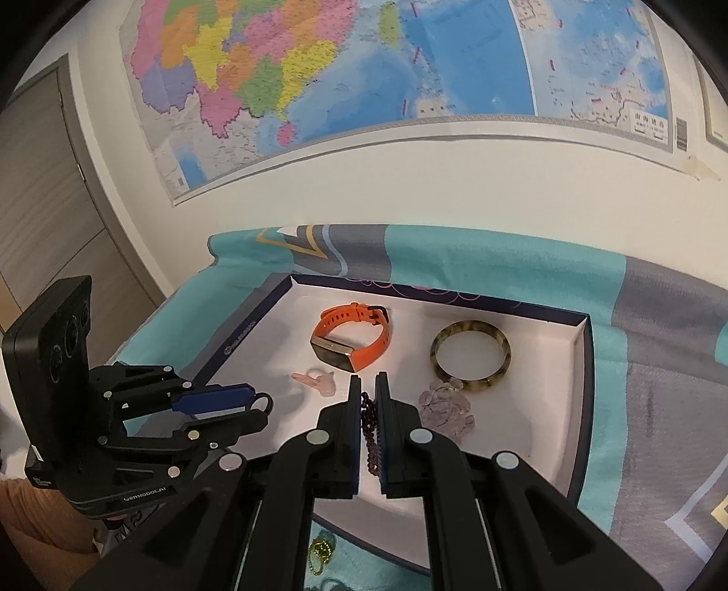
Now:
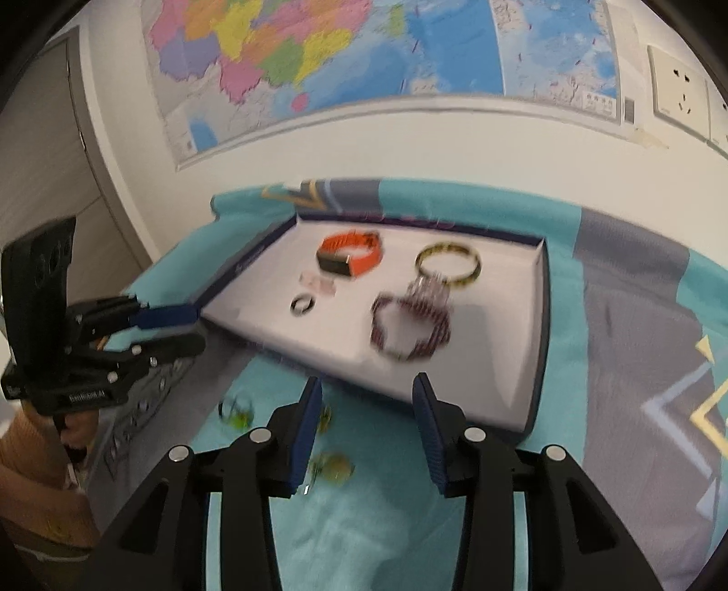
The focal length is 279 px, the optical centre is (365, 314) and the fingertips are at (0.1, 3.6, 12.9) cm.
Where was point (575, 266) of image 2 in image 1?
[618, 341]
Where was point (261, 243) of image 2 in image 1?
[250, 317]
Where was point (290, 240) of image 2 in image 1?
[285, 310]
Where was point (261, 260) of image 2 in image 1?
[250, 341]
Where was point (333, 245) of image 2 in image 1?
[332, 321]
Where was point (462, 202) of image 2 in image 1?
[485, 254]
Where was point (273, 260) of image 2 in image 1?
[265, 339]
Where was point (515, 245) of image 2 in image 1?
[551, 323]
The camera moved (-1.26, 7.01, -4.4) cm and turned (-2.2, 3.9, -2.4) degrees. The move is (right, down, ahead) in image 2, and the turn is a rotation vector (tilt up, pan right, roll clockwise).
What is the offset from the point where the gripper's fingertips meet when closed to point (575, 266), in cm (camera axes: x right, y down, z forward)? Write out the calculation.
In image 1: (618, 341)
Lens distortion: too large to triangulate
Estimated depth ≈ 21.2 cm
Right of the camera ≈ 20.4 cm
Down from the camera ≈ -4.6 cm
From the fingertips = (right, down, depth) - fingertips = (20.4, -4.6, 21.2) - (0.1, 3.6, 12.9) = (20.3, -8.2, 8.3) cm
Between the fingers? no
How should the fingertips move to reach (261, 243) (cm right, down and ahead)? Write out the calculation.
In image 1: (250, 317)
Lens distortion: too large to triangulate
Estimated depth ≈ 30.8 cm
Right of the camera ≈ -12.4 cm
Down from the camera ≈ -8.4 cm
From the fingertips = (right, down, depth) - fingertips = (-12.4, -8.4, 30.8) - (0.1, 3.6, 12.9) = (-12.5, -12.0, 17.9) cm
Between the fingers? no
